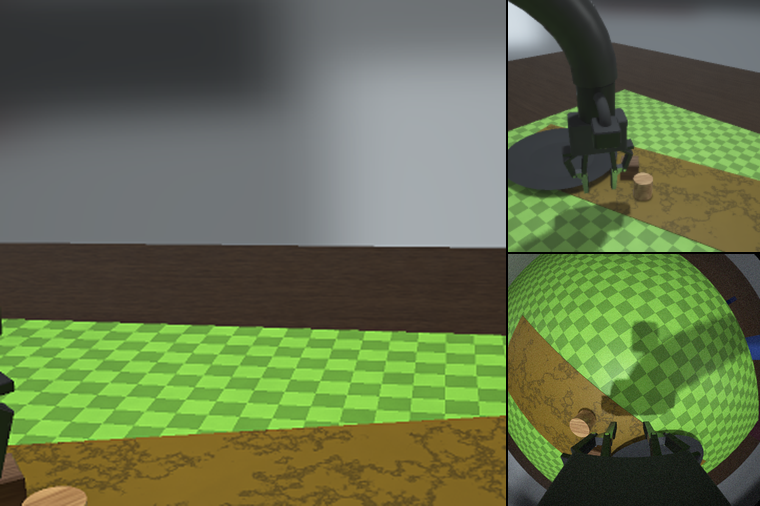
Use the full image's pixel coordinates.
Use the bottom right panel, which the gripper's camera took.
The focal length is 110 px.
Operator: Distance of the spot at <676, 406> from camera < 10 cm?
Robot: No
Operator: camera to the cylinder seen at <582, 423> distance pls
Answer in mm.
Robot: Its depth is about 142 mm.
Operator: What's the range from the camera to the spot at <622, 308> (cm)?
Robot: Somewhere near 15.9 cm.
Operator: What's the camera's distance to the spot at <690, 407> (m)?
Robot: Approximately 0.183 m.
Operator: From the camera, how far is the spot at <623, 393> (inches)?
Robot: That's 6.9 in.
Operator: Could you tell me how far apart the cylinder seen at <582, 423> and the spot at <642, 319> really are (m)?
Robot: I get 0.189 m.
